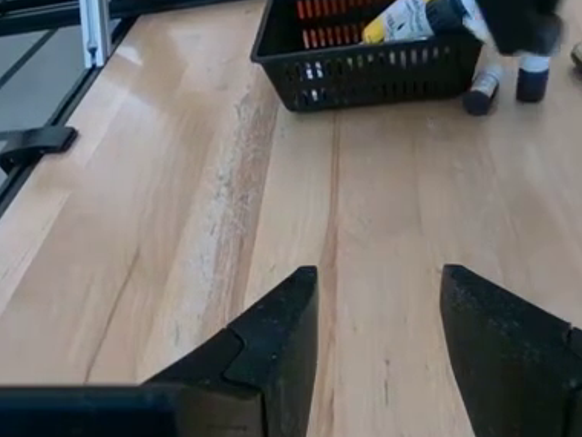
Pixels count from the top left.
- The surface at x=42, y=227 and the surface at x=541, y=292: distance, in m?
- roughly 0.305 metres
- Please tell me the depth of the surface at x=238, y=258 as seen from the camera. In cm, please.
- roughly 28.4 centimetres
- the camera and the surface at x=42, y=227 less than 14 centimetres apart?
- no
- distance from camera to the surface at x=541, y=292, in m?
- roughly 0.226 metres
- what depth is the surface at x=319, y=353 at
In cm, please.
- roughly 23.2 centimetres
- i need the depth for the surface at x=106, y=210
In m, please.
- roughly 0.340 metres
